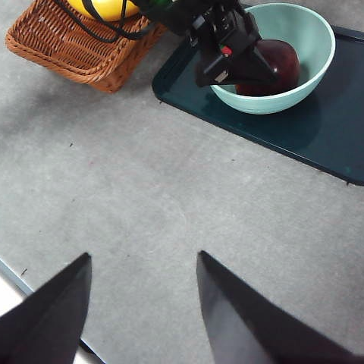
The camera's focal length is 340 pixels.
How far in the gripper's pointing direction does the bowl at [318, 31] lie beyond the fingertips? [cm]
approx. 25.0 cm
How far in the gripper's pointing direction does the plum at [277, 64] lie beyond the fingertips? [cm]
approx. 23.0 cm
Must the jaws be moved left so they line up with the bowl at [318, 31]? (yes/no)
no
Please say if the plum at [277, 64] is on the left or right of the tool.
right
